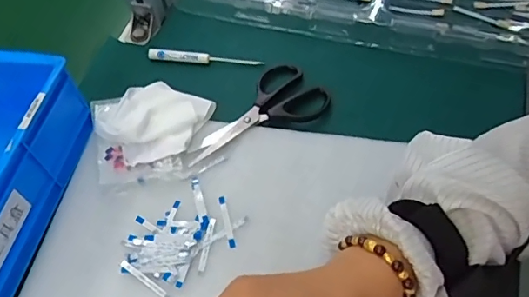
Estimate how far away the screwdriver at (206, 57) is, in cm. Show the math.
Edge pixels: (147, 54), (263, 63)
Physical size parallel to the image plane ≈ 13.0 cm
Size in the image = √((263 - 147)² + (63 - 54)²) = 116 px
Focal length ≈ 490 px
Distance from the camera = focal length · physical size / size in the image = 490 · 13.0 / 116 = 54.9 cm
